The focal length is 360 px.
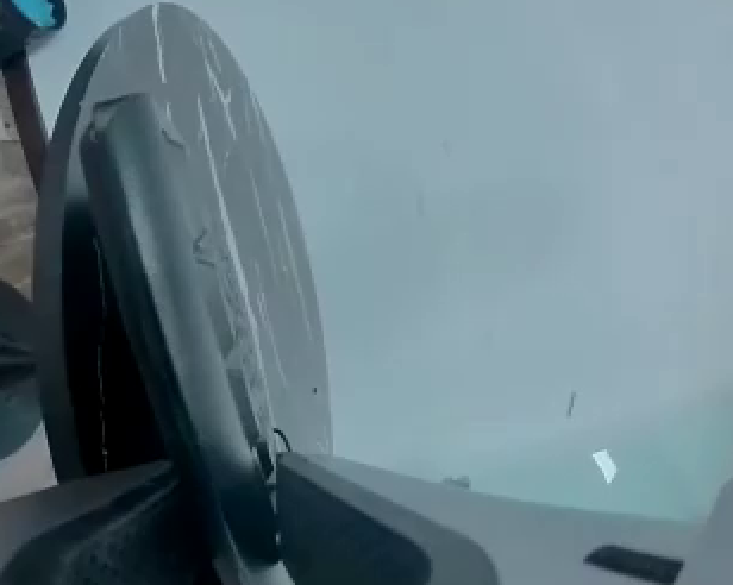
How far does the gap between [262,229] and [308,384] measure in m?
0.257

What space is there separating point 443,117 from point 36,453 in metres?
1.259

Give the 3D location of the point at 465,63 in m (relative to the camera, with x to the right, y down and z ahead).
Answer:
(0.245, -0.493, 0.748)

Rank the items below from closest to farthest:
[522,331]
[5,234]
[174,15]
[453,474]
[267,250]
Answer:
[174,15], [267,250], [5,234], [522,331], [453,474]

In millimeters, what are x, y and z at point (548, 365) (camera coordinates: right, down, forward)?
(514, 198, 1029)

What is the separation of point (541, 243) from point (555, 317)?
0.680 ft

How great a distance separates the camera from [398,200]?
834 millimetres

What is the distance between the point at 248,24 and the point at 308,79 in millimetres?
187

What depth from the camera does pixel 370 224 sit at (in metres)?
0.845

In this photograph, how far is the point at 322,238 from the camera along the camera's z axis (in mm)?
842

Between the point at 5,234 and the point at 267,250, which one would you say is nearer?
the point at 267,250

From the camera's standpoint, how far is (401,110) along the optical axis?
2.520 ft

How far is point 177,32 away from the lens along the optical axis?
20.6cm

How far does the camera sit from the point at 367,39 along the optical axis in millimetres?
708

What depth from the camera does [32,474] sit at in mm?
560

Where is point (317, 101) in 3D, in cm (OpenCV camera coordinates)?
(-8.6, -42.1, 73.9)

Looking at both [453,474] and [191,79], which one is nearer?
[191,79]

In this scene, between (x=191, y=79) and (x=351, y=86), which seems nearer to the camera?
(x=191, y=79)

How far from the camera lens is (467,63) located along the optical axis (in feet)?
2.454

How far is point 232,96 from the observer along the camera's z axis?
375 mm

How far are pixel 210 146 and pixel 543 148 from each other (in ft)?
2.645

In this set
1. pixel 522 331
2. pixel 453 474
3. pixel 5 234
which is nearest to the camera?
pixel 5 234

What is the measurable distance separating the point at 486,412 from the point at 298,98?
38.10 inches
